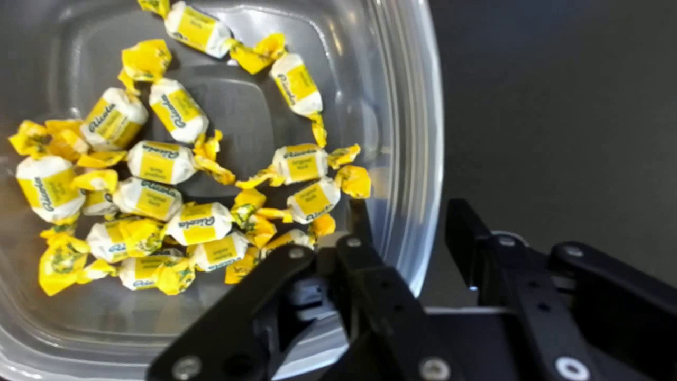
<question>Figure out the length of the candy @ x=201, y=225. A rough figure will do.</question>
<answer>3 cm</answer>
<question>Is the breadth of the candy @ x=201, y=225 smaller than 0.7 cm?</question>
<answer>nope</answer>
